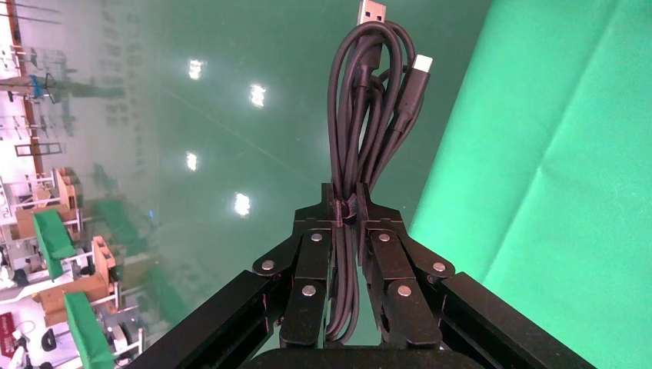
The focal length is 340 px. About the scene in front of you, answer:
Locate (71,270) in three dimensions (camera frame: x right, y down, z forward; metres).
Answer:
(-2.407, 0.770, 3.119)

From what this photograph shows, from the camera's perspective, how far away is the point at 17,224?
3.310m

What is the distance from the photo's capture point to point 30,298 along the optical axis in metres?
3.170

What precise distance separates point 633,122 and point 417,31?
24.7 centimetres

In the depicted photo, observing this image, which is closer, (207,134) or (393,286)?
(393,286)

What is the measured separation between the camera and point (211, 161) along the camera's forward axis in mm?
838

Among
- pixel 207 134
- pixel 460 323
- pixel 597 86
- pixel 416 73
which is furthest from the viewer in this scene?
pixel 207 134

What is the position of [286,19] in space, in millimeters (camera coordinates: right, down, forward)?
(-68, -284, 559)

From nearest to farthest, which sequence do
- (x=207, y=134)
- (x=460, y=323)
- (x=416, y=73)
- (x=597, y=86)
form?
(x=460, y=323) < (x=416, y=73) < (x=597, y=86) < (x=207, y=134)

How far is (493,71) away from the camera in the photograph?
0.375m

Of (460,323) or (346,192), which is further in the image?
(346,192)

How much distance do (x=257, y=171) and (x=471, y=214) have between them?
17.51 inches

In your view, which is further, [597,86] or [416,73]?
[597,86]

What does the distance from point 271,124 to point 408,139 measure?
0.957 ft

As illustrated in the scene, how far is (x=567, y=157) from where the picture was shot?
0.347m

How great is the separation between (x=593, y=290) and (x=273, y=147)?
52.9cm

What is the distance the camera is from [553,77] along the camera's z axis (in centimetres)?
34.0

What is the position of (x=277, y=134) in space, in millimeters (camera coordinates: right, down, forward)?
(-95, -103, 641)

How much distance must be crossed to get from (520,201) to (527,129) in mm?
83

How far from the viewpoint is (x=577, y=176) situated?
13.57 inches

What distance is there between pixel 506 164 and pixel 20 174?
4.382 meters

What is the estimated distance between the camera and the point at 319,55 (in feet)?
1.734

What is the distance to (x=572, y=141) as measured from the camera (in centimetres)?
34.2
